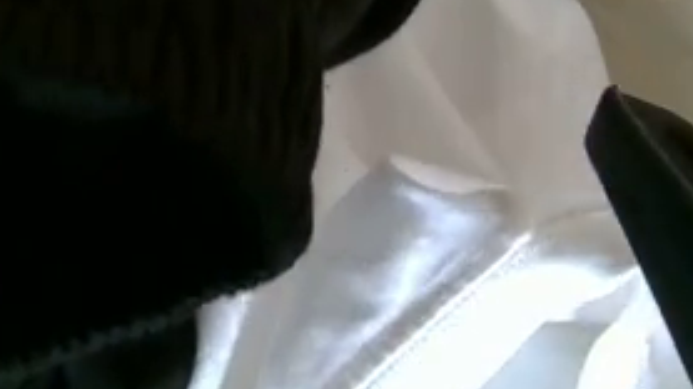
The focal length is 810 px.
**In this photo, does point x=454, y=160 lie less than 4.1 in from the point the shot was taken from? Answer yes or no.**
No

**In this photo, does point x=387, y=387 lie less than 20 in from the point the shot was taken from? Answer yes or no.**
Yes

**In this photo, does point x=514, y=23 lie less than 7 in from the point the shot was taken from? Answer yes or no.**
No

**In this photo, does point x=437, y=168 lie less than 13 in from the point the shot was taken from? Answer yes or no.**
Yes

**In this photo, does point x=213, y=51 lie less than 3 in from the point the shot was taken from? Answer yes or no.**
No

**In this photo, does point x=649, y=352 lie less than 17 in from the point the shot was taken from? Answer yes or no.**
Yes

